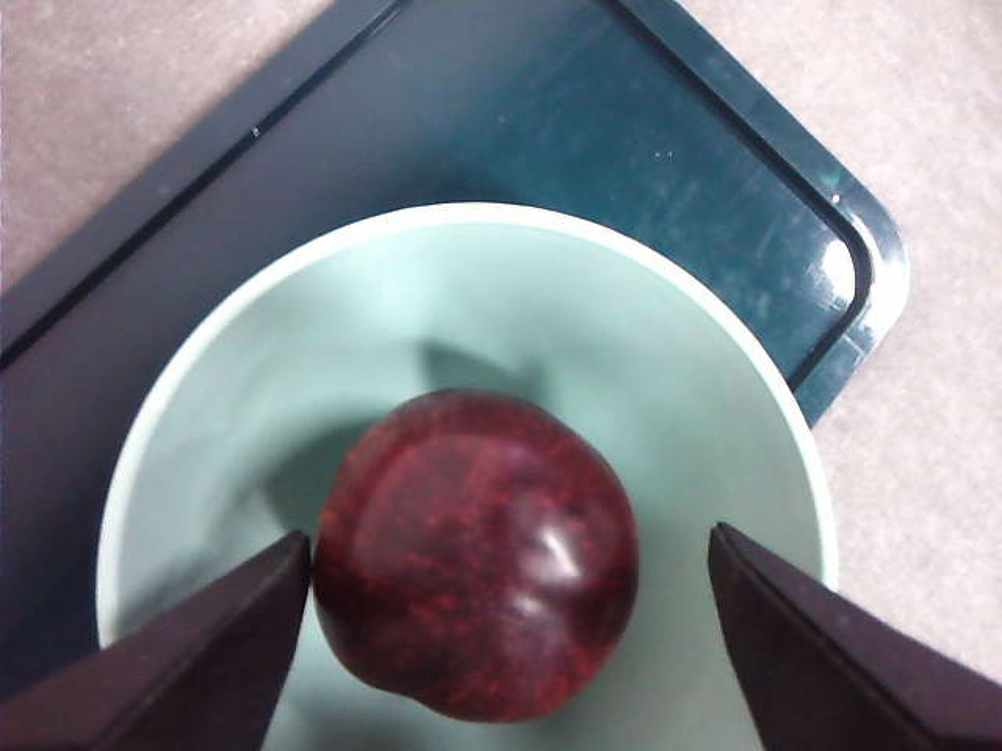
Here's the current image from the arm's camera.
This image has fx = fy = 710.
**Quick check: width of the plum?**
55 millimetres

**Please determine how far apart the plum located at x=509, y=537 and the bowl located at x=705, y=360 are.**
54 millimetres

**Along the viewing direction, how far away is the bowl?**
137 millimetres

